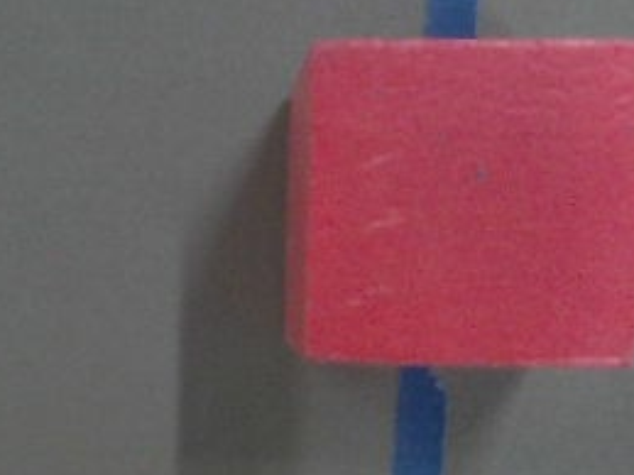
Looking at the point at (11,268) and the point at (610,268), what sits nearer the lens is the point at (610,268).
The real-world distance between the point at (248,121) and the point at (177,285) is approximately 4 centimetres.
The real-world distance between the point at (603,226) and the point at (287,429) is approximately 8 centimetres.
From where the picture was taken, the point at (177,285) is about 22 centimetres away.
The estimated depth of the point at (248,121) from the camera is 23 centimetres.
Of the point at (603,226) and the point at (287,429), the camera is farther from the point at (287,429).
